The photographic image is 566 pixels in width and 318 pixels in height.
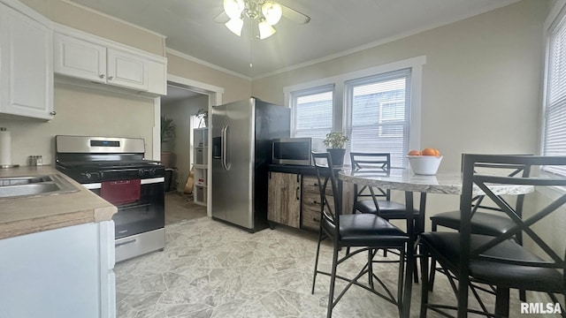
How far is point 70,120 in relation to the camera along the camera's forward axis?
2.38 metres

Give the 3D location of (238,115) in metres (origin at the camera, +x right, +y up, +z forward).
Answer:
(-0.62, 0.61, 3.27)

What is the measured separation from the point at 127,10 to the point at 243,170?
85.5 inches

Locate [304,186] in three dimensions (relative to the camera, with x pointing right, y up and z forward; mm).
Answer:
(275, -354, 2973)

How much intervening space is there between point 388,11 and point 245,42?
5.59 feet

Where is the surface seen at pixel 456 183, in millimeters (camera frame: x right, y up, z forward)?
(812, -114, 1094)

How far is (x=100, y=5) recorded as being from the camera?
7.75 feet

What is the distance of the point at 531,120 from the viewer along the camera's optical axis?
84.0 inches

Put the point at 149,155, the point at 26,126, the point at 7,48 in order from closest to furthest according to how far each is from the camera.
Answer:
the point at 7,48 → the point at 26,126 → the point at 149,155

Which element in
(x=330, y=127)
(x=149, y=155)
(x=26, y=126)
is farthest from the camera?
(x=330, y=127)

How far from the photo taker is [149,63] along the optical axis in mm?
2658

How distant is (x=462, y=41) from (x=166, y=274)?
3.72 meters

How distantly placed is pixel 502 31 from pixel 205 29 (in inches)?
121

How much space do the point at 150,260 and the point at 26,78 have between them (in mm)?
1820

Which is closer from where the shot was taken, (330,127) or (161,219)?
(161,219)

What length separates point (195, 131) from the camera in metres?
5.08

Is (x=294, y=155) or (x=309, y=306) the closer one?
(x=309, y=306)

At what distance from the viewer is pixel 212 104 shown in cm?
395

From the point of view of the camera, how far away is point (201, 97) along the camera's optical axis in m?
5.55

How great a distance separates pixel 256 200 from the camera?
3209 millimetres

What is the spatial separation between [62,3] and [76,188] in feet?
7.59

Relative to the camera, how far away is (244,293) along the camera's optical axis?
181 centimetres
